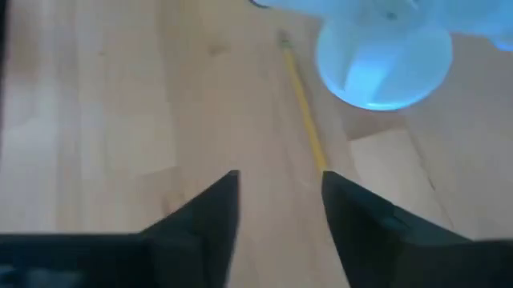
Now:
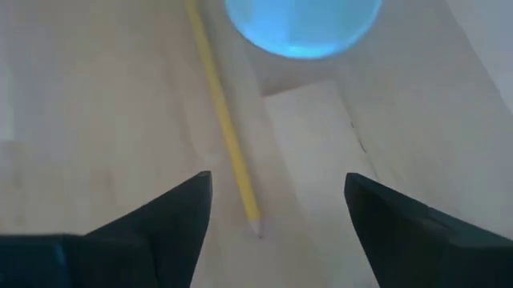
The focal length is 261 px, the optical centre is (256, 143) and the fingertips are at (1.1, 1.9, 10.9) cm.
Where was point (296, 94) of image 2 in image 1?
[375, 140]
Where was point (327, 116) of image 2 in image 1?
[401, 158]
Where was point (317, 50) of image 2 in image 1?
[393, 104]
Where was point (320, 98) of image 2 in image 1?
[395, 142]
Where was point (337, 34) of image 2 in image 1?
[410, 92]
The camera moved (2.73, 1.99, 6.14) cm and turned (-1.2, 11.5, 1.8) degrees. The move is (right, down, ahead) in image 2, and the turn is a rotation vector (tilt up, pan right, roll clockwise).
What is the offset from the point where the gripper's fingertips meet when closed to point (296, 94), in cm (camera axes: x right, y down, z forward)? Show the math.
Same point in image 1: (375, 140)
Lens distortion: small
Corrected for the turn = (375, 140) rotated by (1.2, -11.5, -1.8) degrees = (316, 132)
Parallax in y = 132 - 94 = 38 px
Pixels from centre = 132 - 143 = -11 px
Depth = (focal length * move down - pixels from centre * move ahead) / parallax = (261 * 1.99 - (-11) * 6.14) / 38 = (519.39 - (-67.54)) / 38 = 586.93 / 38 = 15.4 cm
Right of the camera = (x - centre x) * depth / focal length = (296 - 256) * 15.4 / 261 = 2.4 cm
Down from the camera = (y - centre y) * depth / focal length = (94 - 143) * 15.4 / 261 = -2.9 cm
Offset = (right, down, depth) - fingertips = (2.4, -2.9, 15.4) - (1.1, 1.9, 10.9) = (1.3, -4.8, 4.5) cm
Between the fingers? no
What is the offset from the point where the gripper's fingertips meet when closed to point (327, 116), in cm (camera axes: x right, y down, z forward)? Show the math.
Same point in image 1: (401, 158)
Lens distortion: small
Corrected for the turn = (401, 158) rotated by (1.2, -11.5, -1.8) degrees = (339, 148)
Parallax in y = 148 - 116 = 32 px
Pixels from centre = 148 - 143 = 5 px
Depth = (focal length * move down - pixels from centre * move ahead) / parallax = (261 * 1.99 - 5 * 6.14) / 32 = (519.39 - 30.7) / 32 = 488.69 / 32 = 15.3 cm
Right of the camera = (x - centre x) * depth / focal length = (327 - 256) * 15.3 / 261 = 4.2 cm
Down from the camera = (y - centre y) * depth / focal length = (116 - 143) * 15.3 / 261 = -1.6 cm
Offset = (right, down, depth) - fingertips = (4.2, -1.6, 15.3) - (1.1, 1.9, 10.9) = (3.1, -3.5, 4.4) cm
Between the fingers? no
